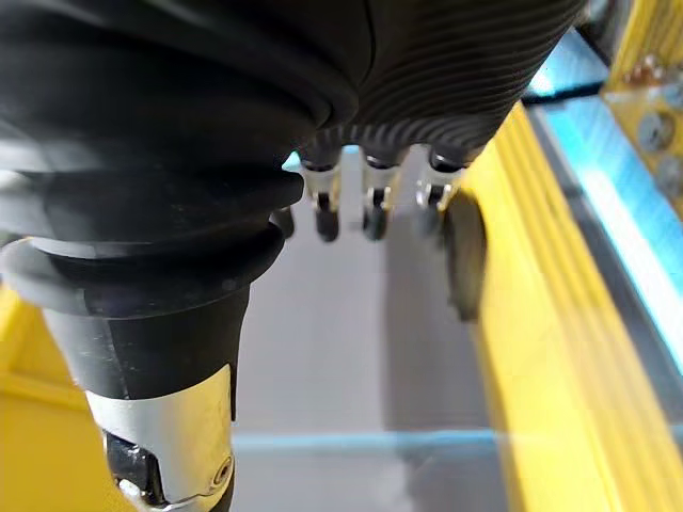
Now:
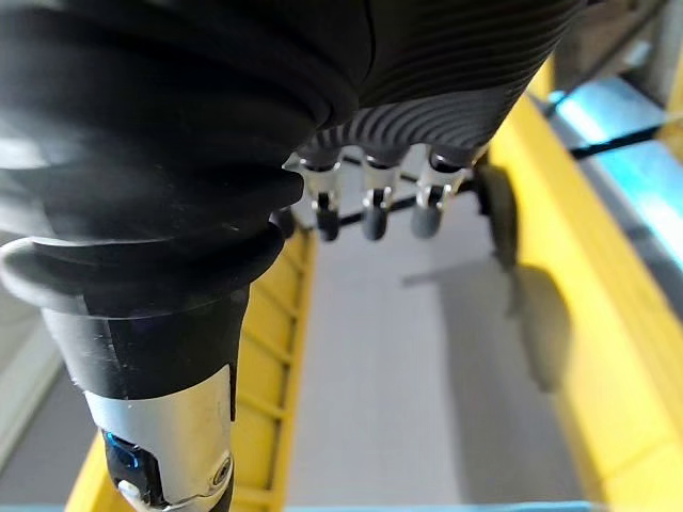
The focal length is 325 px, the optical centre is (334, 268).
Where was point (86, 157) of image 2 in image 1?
on the gripper
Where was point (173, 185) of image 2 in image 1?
on the gripper
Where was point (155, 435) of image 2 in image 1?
on the gripper
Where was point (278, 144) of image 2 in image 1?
on the gripper
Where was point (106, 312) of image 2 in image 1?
on the gripper
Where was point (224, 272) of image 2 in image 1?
on the gripper
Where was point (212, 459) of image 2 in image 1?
on the gripper
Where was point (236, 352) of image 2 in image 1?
on the gripper
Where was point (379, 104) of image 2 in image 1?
on the gripper
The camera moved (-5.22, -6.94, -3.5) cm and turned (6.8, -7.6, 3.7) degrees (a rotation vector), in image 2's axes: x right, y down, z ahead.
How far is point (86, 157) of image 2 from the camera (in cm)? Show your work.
Match in image 1: it moves with the camera, so can't triangulate
Depth by eye ~ 4.2 cm
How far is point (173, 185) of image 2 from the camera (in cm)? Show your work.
Match in image 1: it moves with the camera, so can't triangulate
Depth by eye ~ 4.8 cm
